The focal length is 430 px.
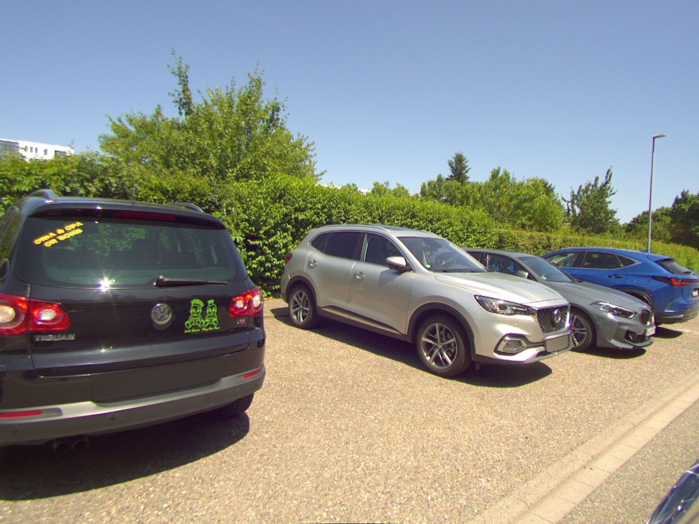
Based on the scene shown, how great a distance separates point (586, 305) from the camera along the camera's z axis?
654cm

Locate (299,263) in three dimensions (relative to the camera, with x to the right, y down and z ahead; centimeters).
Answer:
(-79, 3, 699)

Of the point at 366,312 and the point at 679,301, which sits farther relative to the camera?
the point at 679,301

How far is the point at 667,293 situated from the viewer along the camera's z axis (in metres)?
8.22

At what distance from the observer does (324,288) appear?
256 inches

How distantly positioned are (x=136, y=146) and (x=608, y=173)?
28.1 metres

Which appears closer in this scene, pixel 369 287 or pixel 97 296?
pixel 97 296

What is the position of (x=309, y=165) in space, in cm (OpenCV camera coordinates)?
(-127, -298, 1386)

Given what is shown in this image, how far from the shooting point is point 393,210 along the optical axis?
1102 centimetres

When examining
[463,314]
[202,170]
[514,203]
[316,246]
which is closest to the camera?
[463,314]

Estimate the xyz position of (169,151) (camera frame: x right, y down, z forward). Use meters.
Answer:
(-4.01, -2.38, 9.66)

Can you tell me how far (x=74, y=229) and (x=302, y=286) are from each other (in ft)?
15.1

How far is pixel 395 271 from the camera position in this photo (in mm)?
5506

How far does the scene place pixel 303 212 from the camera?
9.24m

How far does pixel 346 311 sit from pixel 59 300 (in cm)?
413

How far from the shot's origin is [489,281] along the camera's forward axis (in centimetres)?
480

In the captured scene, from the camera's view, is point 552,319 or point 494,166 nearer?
point 552,319

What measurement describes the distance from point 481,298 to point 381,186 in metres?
42.5

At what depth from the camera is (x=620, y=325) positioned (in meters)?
6.26

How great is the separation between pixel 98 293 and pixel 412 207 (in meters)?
9.81

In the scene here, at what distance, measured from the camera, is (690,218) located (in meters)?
71.6

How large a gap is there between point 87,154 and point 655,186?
2924cm

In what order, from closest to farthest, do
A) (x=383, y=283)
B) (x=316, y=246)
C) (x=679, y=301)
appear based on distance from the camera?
1. (x=383, y=283)
2. (x=316, y=246)
3. (x=679, y=301)
